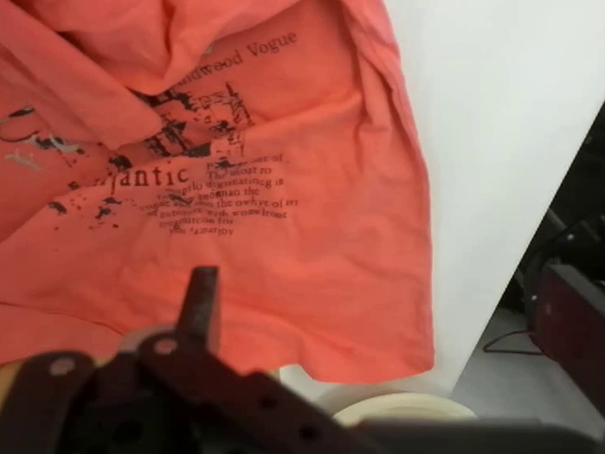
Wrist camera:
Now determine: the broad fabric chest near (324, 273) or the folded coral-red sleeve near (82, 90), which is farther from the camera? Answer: The broad fabric chest.
